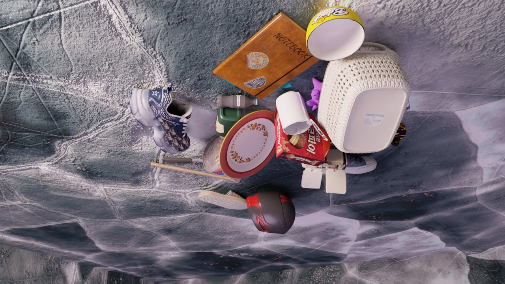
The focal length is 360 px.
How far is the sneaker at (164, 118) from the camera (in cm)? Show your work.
Edges: (134, 88), (184, 150)
Physical size parallel to the image plane ≈ 22.3 cm
Size in pixels = √((184 − 134)² + (150 − 88)²) = 80 px
Depth = focal length × physical size ÷ size in pixels = 360 × 22.3 ÷ 80 = 100.3 cm
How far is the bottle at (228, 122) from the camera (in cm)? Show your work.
Edges: (224, 107), (224, 137)
Physical size parallel to the image plane ≈ 8.5 cm
Size in pixels = 137 − 107 = 30 px
Depth = focal length × physical size ÷ size in pixels = 360 × 8.5 ÷ 30 = 102.0 cm
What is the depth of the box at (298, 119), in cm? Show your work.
Edges: (296, 91), (326, 141)
Physical size parallel to the image plane ≈ 15.0 cm
Size in pixels = √((326 − 296)² + (141 − 91)²) = 58 px
Depth = focal length × physical size ÷ size in pixels = 360 × 15.0 ÷ 58 = 93.1 cm
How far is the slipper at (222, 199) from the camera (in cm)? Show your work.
Edges: (198, 196), (246, 201)
Physical size parallel to the image plane ≈ 20.9 cm
Size in pixels = √((246 − 198)² + (201 − 196)²) = 48 px
Depth = focal length × physical size ÷ size in pixels = 360 × 20.9 ÷ 48 = 156.7 cm
